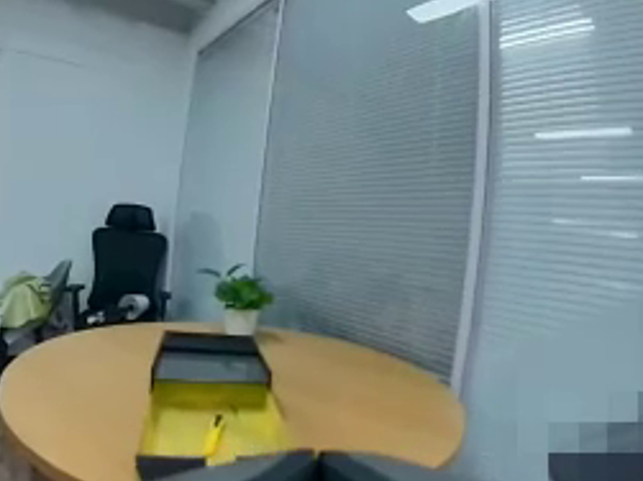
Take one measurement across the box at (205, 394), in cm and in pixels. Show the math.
Physical size ≈ 20.7 cm
Endpoints: (149, 408), (269, 380)
Size in the image = √((269 - 149)² + (408 - 380)²) = 123 px
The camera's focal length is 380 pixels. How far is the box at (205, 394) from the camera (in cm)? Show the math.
Distance from the camera = focal length × physical size / size in the image = 380 × 20.7 / 123 = 64.0 cm
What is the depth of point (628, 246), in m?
0.70
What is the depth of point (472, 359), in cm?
98.5
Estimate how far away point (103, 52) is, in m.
2.42
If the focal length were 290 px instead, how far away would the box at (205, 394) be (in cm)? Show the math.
Distance from the camera = focal length × physical size / size in the image = 290 × 20.7 / 123 = 48.8 cm
